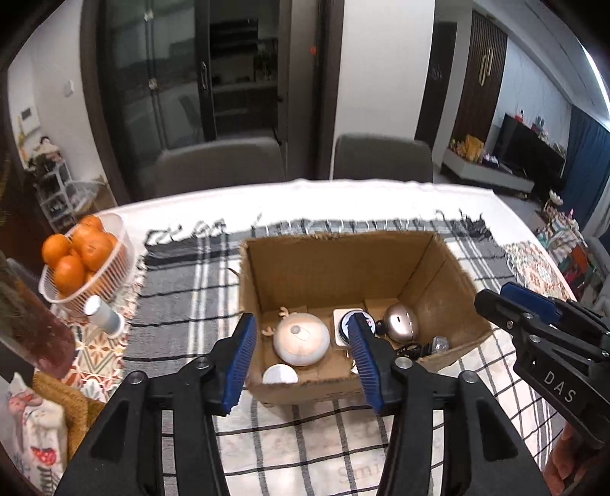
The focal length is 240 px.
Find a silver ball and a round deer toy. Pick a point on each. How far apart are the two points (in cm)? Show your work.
Silver ball: at (400, 328), depth ≈ 29.1 cm
Round deer toy: at (301, 340), depth ≈ 26.7 cm
Offset in the image plane ≈ 13.5 cm
Depth offset = 29.1 − 26.7 = 2.4 cm
Total distance = √(offset in the image plane² + depth offset²) = √(13.5² + 2.4²) = 13.7 cm
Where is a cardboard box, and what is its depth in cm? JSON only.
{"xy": [343, 263], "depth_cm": 27.8}
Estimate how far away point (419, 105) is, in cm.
114.8
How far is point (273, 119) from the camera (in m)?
2.781
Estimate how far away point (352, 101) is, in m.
1.123
